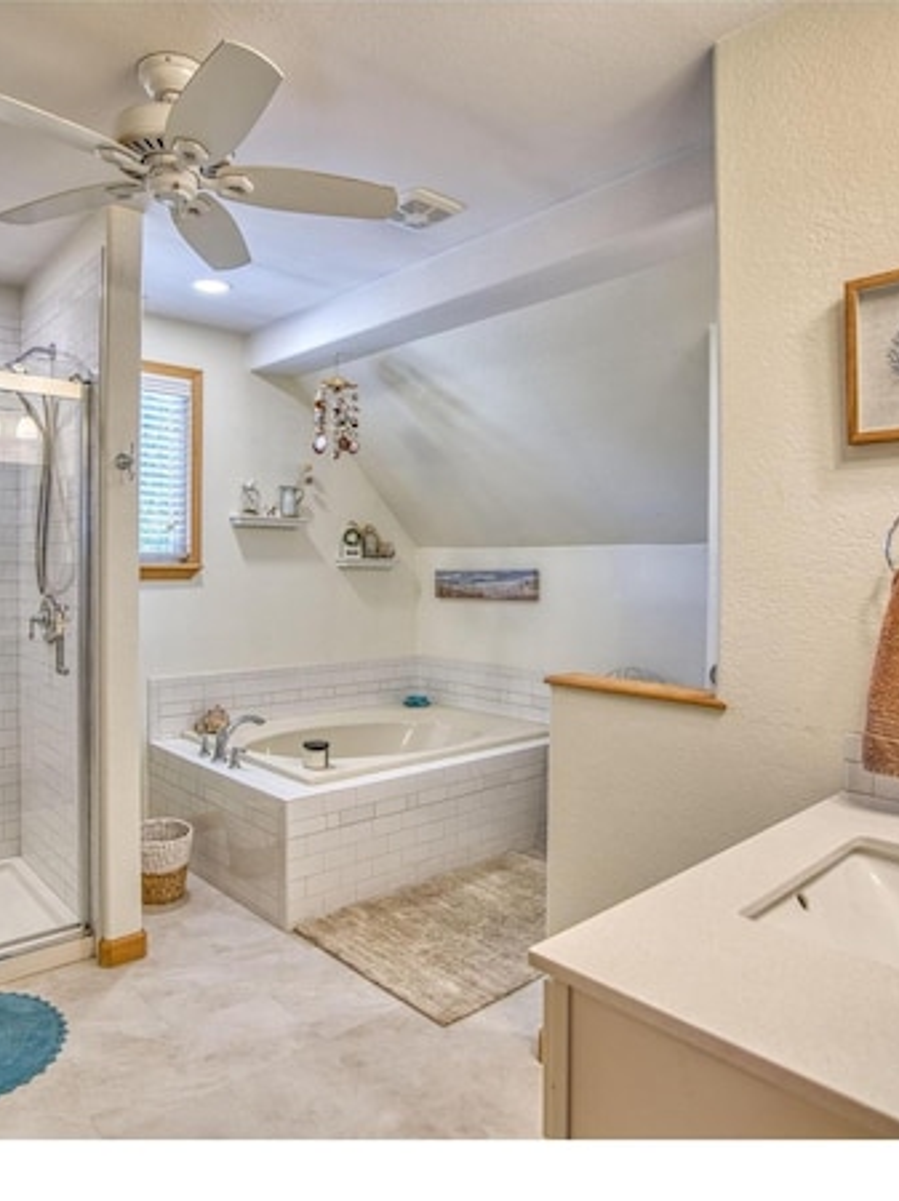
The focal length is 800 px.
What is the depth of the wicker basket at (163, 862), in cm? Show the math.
Opposite edges: (166, 817), (166, 905)
Physical span ≈ 34.4 cm
Span in pixels = 905 − 817 = 88 px
Distance from the camera = focal length × physical span ÷ span in pixels = 800 × 34.4 ÷ 88 = 312.7 cm
